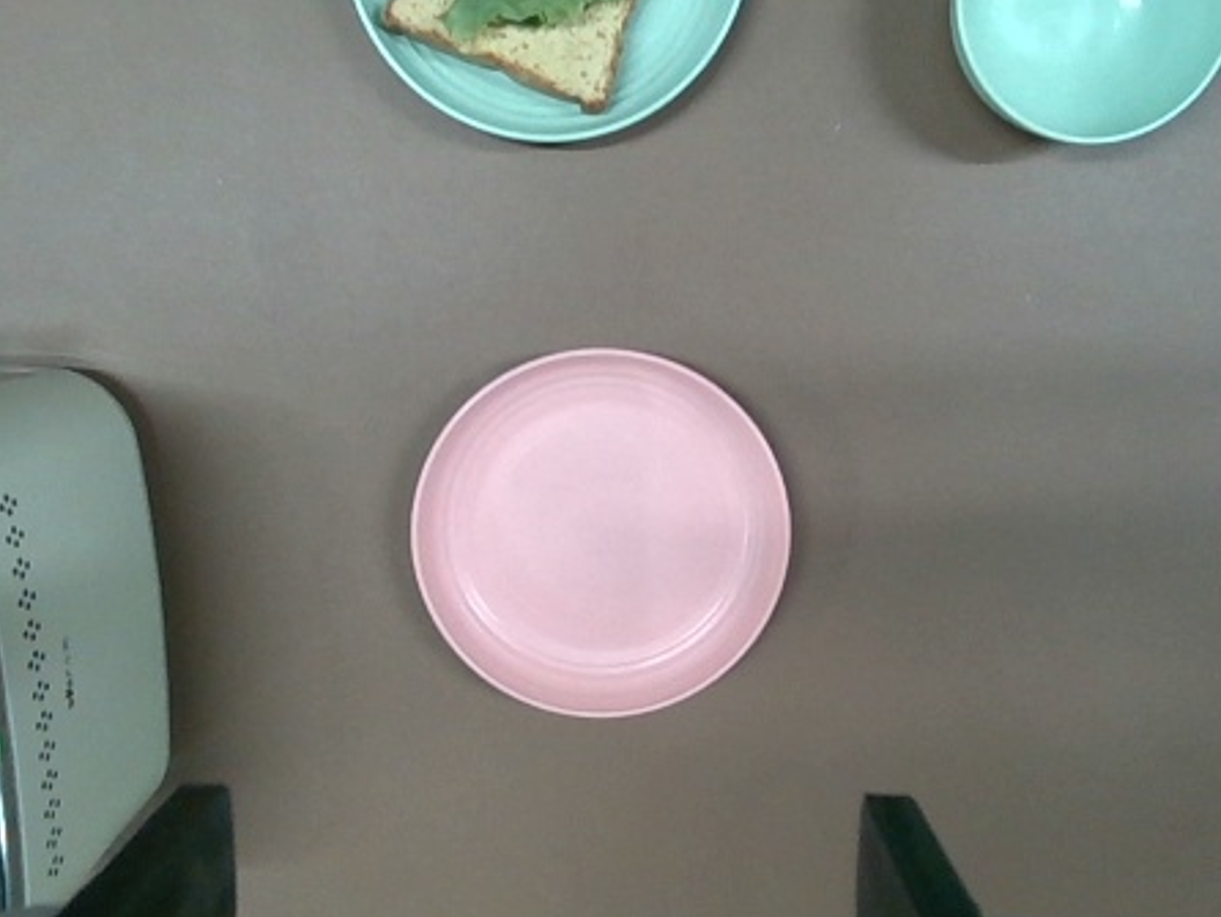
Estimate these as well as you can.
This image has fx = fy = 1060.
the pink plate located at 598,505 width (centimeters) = 19.8
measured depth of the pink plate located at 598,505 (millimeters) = 569
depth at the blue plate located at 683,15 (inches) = 20.6
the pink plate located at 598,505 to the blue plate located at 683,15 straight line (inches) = 9.9
